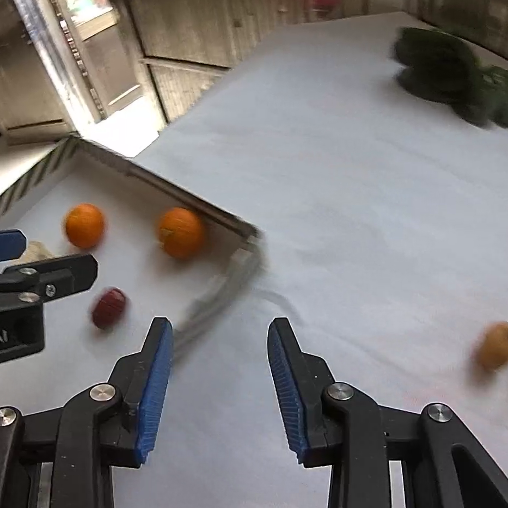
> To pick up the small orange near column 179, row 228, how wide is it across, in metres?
~0.029 metres
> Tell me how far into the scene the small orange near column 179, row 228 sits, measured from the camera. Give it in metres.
~0.204 metres
